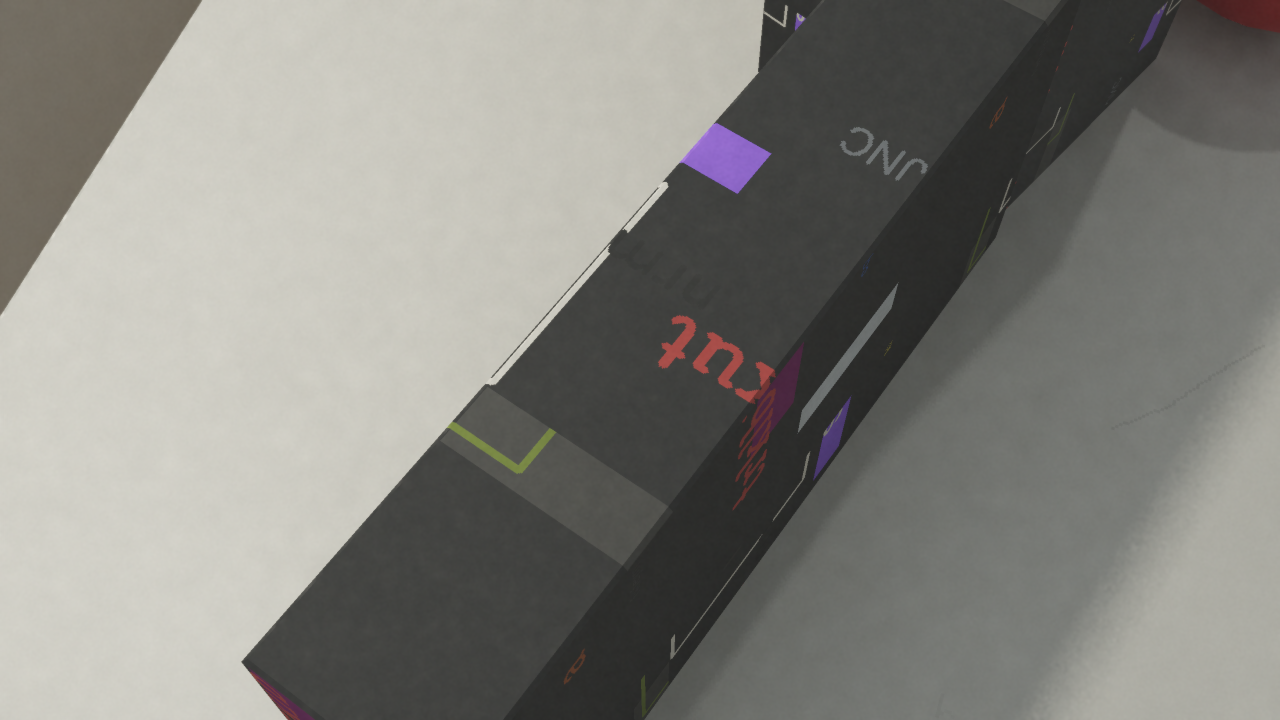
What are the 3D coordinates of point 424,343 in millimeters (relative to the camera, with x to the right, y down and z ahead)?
(-49, -4, 336)

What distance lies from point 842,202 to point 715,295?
2.8 cm

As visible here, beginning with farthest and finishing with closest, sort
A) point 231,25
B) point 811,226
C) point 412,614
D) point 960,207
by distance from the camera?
point 231,25, point 960,207, point 811,226, point 412,614

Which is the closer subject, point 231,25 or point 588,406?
point 588,406

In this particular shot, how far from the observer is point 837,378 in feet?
0.90

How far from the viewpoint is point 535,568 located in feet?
0.70

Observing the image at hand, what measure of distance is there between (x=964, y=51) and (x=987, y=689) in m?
0.13

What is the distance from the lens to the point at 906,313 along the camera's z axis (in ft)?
0.98

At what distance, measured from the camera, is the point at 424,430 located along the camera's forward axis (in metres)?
0.33

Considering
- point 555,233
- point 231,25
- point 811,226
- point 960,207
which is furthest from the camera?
point 231,25

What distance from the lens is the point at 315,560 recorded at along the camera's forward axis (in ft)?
1.02

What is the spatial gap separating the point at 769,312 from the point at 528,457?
0.04 metres

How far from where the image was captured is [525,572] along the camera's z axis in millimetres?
213

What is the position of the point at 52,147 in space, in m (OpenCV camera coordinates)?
(-0.279, -0.101, 0.699)

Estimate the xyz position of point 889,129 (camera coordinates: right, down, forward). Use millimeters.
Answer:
(43, -39, 252)

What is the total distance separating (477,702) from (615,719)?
0.224ft

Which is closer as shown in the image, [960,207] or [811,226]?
[811,226]

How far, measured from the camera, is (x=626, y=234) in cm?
24.2

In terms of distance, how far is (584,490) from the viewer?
0.22 meters

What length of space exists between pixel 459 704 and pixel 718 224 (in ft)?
0.29

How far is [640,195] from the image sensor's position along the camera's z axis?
0.36 m

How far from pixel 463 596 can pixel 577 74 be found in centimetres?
19.5

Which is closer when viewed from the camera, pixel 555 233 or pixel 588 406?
pixel 588 406
